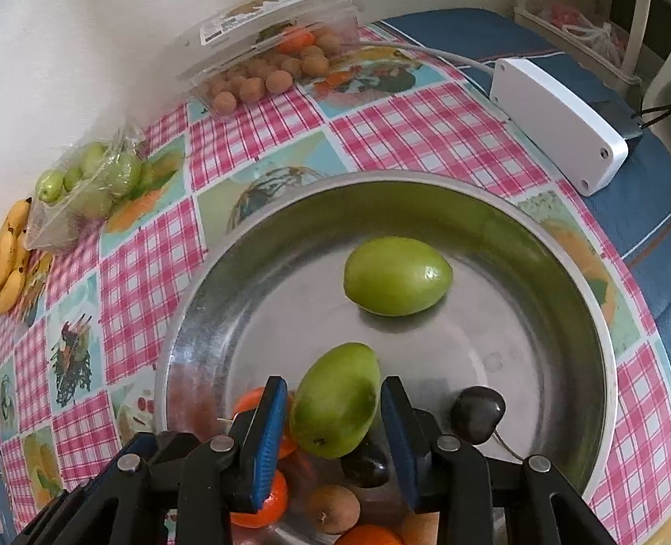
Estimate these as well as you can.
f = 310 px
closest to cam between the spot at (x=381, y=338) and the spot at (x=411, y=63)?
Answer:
spot at (x=381, y=338)
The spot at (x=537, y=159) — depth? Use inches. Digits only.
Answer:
7.3
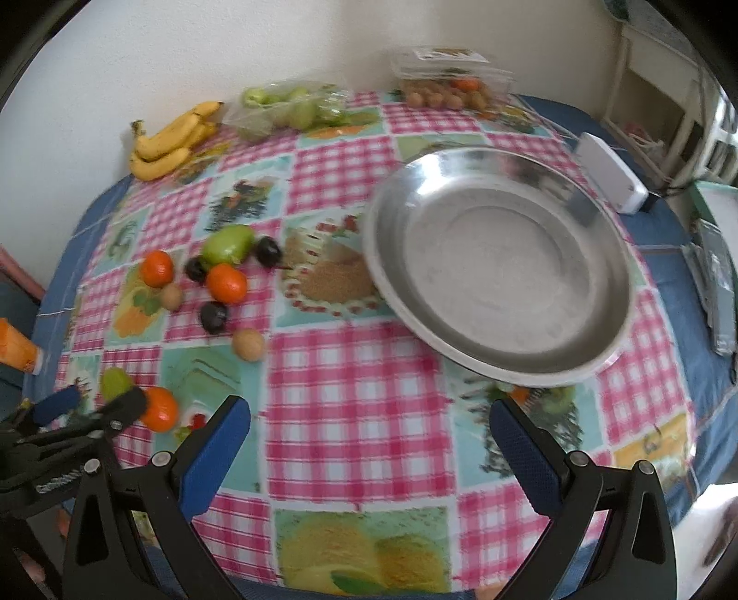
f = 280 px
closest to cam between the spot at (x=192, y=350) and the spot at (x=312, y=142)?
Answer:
spot at (x=192, y=350)
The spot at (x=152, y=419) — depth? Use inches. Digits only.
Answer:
6.4
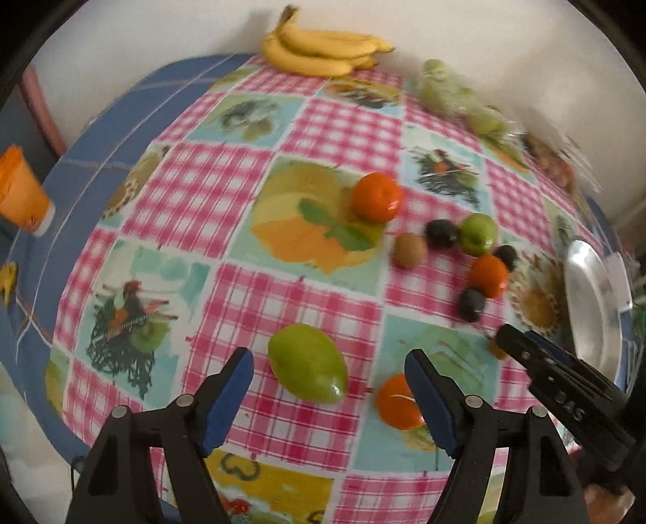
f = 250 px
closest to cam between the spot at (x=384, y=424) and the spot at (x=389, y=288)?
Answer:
spot at (x=384, y=424)
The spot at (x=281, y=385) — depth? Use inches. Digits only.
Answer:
5.9
